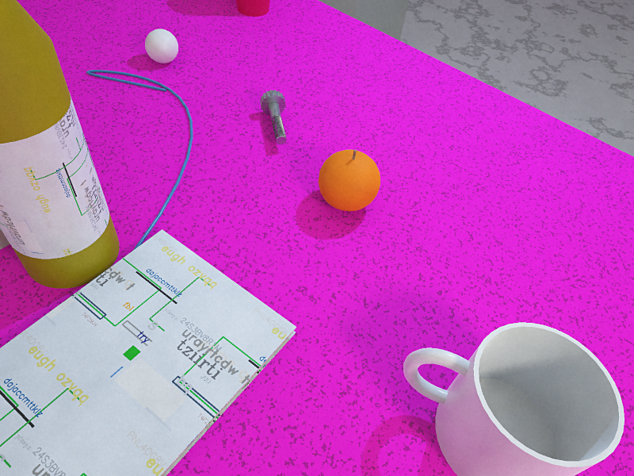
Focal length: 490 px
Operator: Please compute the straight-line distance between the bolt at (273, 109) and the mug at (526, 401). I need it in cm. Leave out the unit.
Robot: 38.2
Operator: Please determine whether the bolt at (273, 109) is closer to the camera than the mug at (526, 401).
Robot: no
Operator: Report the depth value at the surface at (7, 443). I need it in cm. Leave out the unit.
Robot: 31.4
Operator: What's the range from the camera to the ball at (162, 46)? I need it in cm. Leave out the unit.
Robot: 59.4
